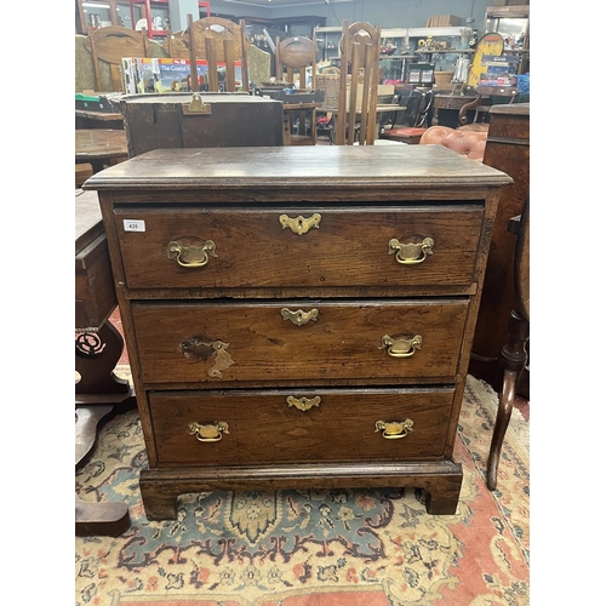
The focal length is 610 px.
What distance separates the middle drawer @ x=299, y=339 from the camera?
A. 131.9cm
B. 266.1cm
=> A. 131.9cm
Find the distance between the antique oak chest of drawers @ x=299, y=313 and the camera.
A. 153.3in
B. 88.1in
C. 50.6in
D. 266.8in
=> C. 50.6in
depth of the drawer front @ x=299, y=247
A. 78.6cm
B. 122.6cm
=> B. 122.6cm
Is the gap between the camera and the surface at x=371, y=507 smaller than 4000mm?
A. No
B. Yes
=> B. Yes
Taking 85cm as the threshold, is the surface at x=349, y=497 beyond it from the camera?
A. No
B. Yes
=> B. Yes
